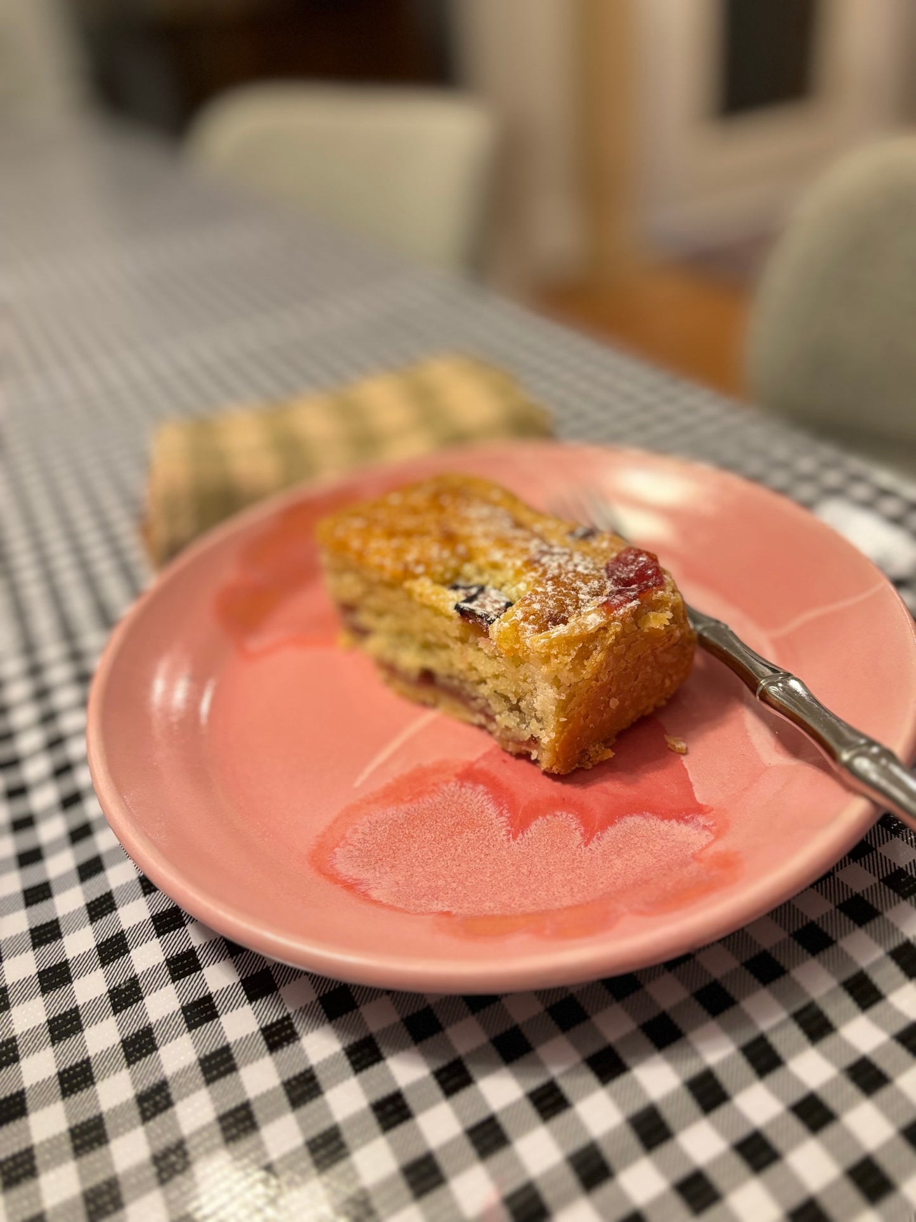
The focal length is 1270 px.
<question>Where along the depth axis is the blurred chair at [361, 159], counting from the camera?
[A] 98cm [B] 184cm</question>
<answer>B</answer>
